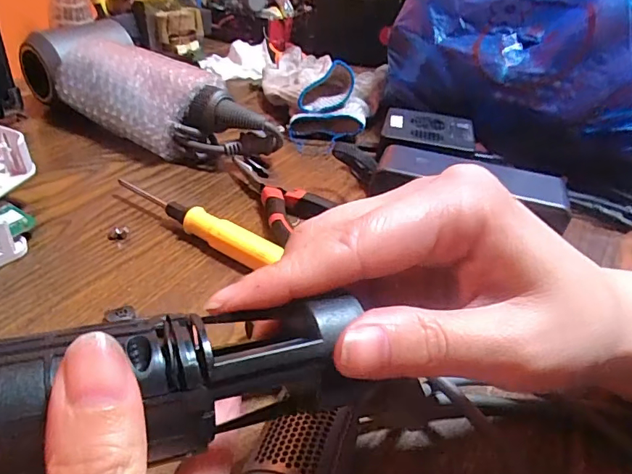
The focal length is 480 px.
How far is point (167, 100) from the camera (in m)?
0.430
